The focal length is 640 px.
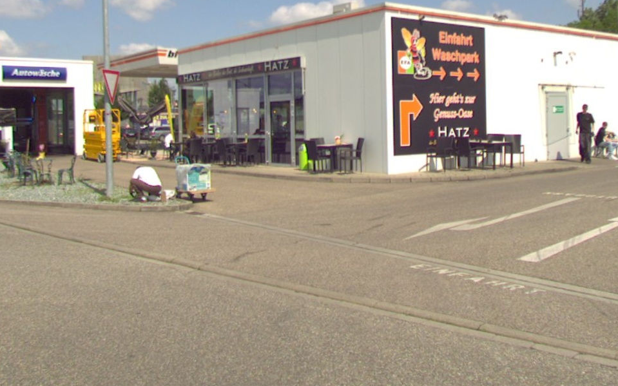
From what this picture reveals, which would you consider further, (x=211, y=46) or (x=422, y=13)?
(x=211, y=46)

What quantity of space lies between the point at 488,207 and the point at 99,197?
7.91 m

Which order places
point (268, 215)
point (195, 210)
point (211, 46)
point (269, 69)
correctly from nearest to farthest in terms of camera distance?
1. point (268, 215)
2. point (195, 210)
3. point (269, 69)
4. point (211, 46)

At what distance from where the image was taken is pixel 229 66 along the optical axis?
2271 cm

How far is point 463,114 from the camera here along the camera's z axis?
60.4ft

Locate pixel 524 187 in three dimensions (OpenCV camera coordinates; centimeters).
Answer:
(470, -12, 1404)

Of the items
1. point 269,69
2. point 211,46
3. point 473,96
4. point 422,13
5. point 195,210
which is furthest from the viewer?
point 211,46

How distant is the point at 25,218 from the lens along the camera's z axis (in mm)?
11529

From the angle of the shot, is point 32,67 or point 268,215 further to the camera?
point 32,67

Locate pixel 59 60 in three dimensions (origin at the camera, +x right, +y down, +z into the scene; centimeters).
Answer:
(-1169, -605, 2966)

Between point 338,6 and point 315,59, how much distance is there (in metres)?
2.80

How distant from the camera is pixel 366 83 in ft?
56.3

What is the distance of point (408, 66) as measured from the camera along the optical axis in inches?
669

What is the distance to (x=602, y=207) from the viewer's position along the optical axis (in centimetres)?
1070

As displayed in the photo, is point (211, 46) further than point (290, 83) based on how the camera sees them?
Yes

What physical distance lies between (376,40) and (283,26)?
4260mm

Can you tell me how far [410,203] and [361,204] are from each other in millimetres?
945

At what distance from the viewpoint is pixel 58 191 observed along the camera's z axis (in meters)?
15.3

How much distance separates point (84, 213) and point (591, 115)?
52.3 feet

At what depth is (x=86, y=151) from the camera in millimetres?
27734

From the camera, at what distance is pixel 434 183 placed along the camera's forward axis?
51.3 feet

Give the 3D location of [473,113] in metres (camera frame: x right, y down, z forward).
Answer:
(4.82, -2.29, 18.71)

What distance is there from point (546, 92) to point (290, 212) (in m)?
12.8
